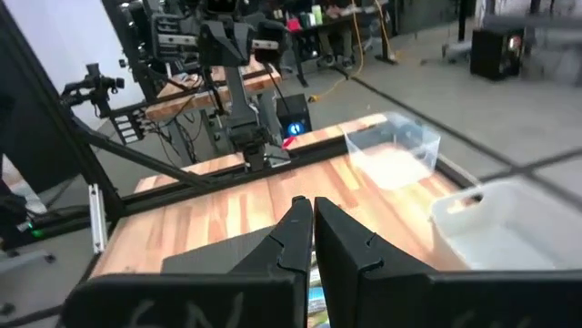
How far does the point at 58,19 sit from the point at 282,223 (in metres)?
4.44

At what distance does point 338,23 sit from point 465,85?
207.8cm

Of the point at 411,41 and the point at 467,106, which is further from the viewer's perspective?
the point at 411,41

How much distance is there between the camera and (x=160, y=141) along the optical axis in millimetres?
1946

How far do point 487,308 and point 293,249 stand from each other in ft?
0.13

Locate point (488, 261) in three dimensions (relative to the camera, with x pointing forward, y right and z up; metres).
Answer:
(0.415, 0.284, -0.142)

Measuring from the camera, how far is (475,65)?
10.961 feet

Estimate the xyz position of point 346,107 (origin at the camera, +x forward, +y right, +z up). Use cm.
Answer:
(338.0, 65.5, 61.3)

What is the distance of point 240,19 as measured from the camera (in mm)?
430

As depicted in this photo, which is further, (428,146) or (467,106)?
(467,106)

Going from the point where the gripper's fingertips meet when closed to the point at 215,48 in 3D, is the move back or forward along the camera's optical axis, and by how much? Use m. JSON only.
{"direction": "forward", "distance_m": 0.284}

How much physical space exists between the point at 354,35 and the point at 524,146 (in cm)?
335.8

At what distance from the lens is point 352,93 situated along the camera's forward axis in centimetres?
372.2

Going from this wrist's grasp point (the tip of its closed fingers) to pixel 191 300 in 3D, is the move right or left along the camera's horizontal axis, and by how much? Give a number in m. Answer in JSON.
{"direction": "left", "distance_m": 0.022}

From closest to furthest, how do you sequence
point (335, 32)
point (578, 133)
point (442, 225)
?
point (442, 225)
point (578, 133)
point (335, 32)

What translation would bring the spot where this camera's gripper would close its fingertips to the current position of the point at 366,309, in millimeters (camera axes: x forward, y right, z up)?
(-50, 5, -11)

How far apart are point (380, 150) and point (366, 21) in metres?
4.72

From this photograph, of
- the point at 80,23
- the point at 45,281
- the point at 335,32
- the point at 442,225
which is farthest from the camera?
the point at 335,32

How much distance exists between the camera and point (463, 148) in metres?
2.17

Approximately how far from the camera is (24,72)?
21.62 inches

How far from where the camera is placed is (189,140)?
188.1cm

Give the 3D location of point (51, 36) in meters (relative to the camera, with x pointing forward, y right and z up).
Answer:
(3.396, -2.749, 1.434)

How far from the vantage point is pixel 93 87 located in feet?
5.30

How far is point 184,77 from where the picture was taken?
6.178 feet

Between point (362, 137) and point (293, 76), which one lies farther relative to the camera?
point (293, 76)

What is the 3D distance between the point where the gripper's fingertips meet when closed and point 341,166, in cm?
61.8

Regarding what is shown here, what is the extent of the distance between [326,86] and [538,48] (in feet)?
7.79
